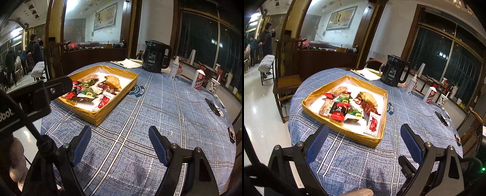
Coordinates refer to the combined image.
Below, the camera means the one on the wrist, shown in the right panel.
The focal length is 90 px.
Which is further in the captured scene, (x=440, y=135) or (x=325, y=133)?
(x=440, y=135)

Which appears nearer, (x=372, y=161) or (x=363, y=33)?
(x=372, y=161)

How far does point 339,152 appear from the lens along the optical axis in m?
0.17

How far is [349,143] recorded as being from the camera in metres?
0.20

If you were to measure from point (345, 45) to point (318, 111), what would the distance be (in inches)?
66.70

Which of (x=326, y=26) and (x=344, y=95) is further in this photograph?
(x=326, y=26)

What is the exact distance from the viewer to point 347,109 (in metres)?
0.24

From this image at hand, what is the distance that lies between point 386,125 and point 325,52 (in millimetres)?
1346

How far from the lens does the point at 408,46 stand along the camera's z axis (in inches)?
57.07

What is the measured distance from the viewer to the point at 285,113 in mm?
931

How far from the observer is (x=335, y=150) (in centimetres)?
16.9

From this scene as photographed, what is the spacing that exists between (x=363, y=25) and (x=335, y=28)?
600mm

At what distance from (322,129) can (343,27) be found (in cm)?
177.6

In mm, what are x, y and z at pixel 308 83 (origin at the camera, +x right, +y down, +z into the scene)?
(-255, -72, 368)

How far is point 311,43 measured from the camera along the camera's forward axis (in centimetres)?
107.0

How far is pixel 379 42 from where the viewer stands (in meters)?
1.80

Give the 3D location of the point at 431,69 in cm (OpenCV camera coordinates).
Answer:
(126.0, -55.5, 134.9)
